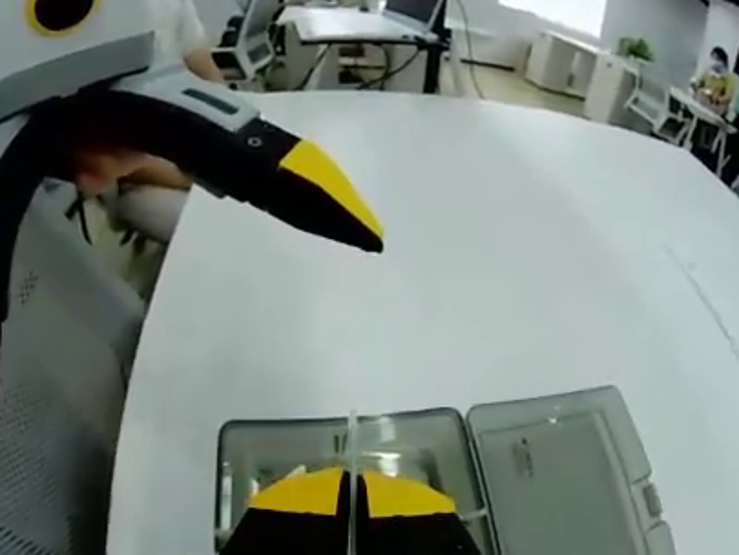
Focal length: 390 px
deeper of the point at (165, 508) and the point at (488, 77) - The point at (488, 77).
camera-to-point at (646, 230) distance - 40.8 centimeters.
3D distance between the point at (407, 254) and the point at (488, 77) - 423.3 centimeters.
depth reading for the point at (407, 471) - 18.7 centimeters.
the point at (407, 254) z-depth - 32.6 centimeters.
